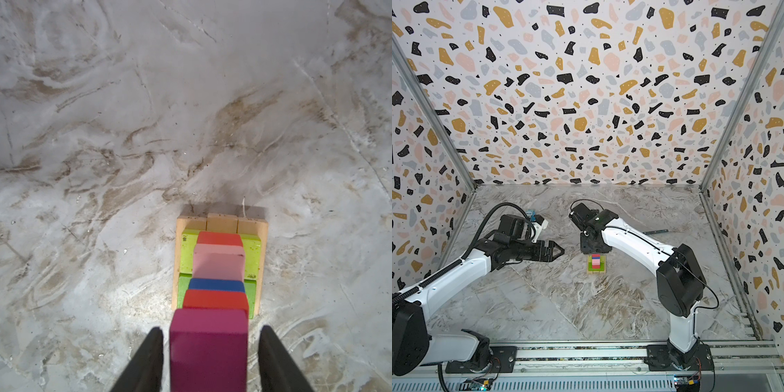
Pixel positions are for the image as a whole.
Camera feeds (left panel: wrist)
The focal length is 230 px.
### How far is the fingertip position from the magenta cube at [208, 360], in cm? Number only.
0.7

